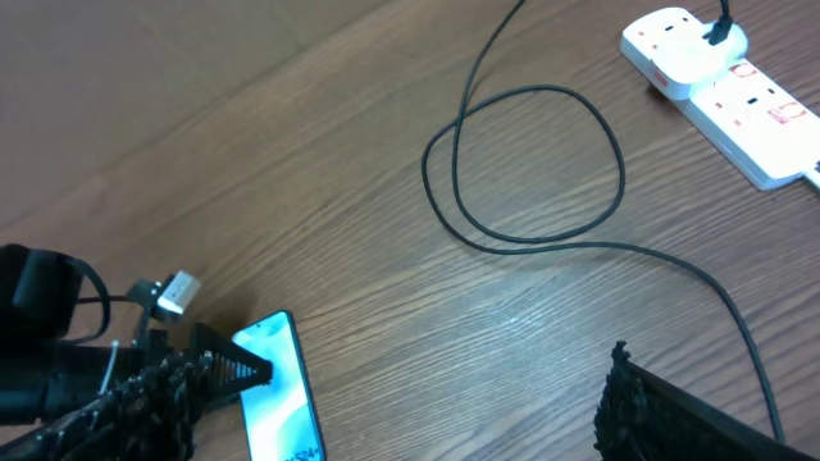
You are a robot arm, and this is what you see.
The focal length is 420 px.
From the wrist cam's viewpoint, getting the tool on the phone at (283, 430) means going down.
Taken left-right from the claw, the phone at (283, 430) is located 12 centimeters to the left.
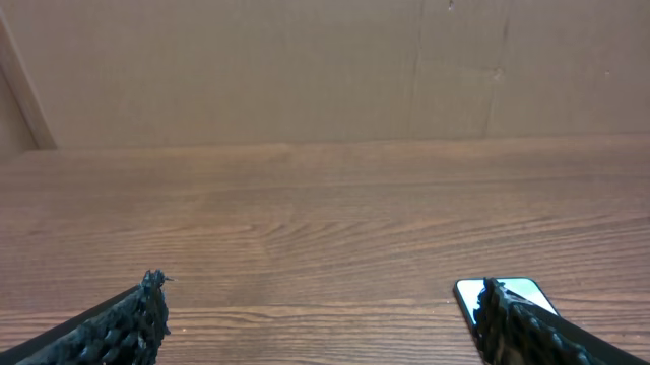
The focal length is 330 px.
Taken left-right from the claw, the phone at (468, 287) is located 13 centimeters to the right.
